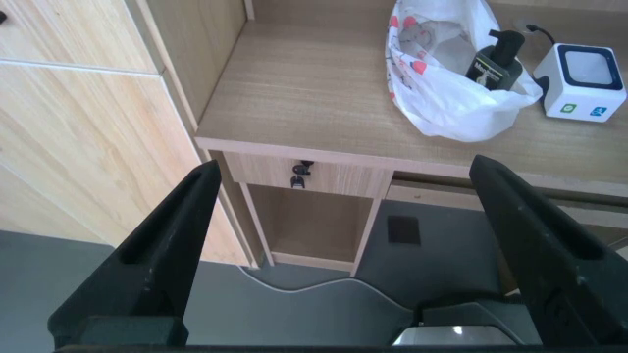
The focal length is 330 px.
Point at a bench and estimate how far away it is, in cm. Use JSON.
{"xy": [293, 98], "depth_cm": 54.1}
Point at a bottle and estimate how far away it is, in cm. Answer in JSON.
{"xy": [496, 64], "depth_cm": 44.9}
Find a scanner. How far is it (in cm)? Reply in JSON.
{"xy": [583, 80], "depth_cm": 49.5}
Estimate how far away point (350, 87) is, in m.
0.56
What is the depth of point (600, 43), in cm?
64.1
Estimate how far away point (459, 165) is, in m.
0.47
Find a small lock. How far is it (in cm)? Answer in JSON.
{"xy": [301, 176], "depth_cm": 55.7}
